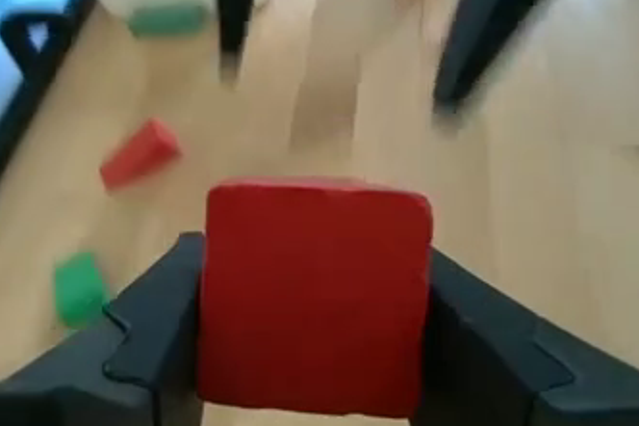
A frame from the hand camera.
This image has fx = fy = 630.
### Please report the distance between the lens and the red block. Answer in millimetres.
82 millimeters

### How wide is the red block where the fingers would close on it, in millimetres?
30 millimeters

